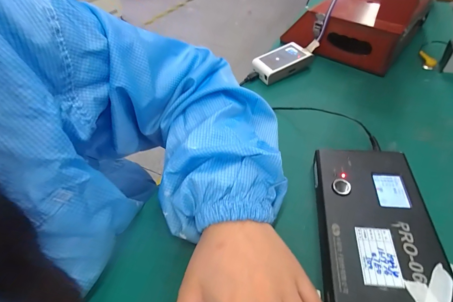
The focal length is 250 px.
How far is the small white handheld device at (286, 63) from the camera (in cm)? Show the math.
Edge pixels: (259, 78), (312, 52)
Real size ≈ 10.1 cm
Size in pixels = sqrt((312 - 259)^2 + (78 - 52)^2) = 59 px
Distance from the camera = focal length * real size / size in pixels = 250 * 10.1 / 59 = 42.8 cm
